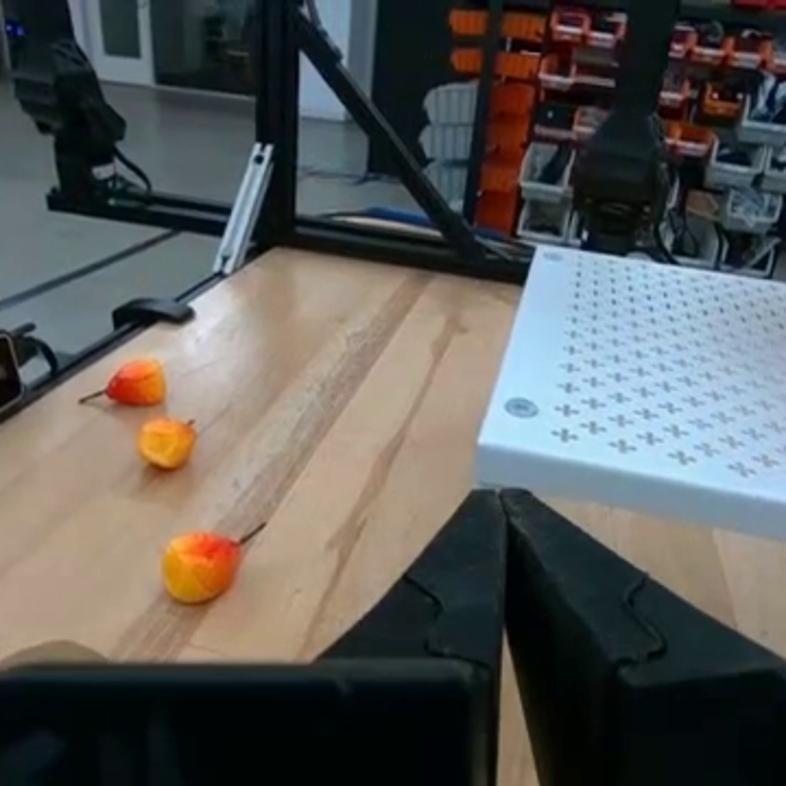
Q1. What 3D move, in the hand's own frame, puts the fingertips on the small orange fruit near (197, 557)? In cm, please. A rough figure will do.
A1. left by 11, down by 11, forward by 16

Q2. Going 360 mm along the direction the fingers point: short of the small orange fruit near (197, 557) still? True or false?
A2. false

